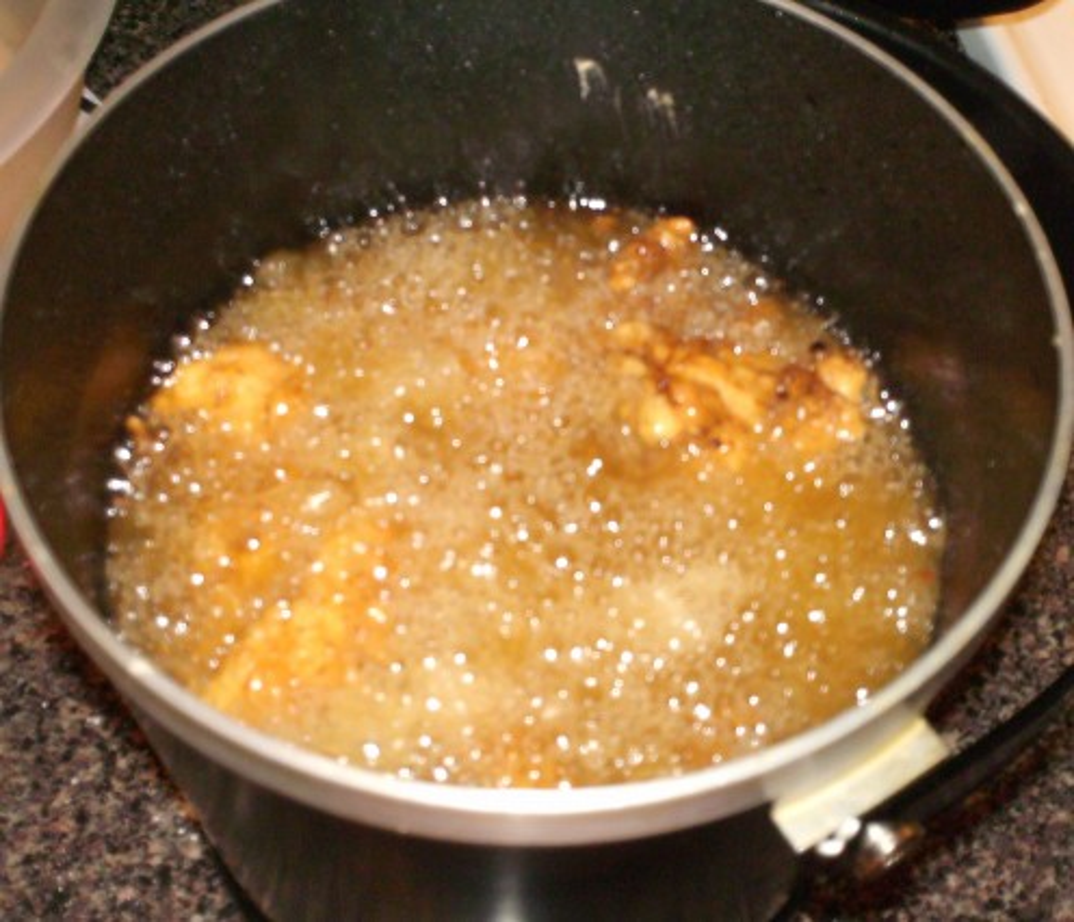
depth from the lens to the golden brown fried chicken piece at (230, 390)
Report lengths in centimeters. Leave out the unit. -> 60.5
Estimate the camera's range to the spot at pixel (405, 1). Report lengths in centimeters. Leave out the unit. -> 59.2
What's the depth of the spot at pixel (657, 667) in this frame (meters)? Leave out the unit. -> 0.557
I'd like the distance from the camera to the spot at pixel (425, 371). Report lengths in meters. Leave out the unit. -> 0.619
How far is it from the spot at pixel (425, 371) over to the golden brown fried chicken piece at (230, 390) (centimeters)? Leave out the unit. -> 5.6
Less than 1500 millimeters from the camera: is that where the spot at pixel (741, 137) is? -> Yes.
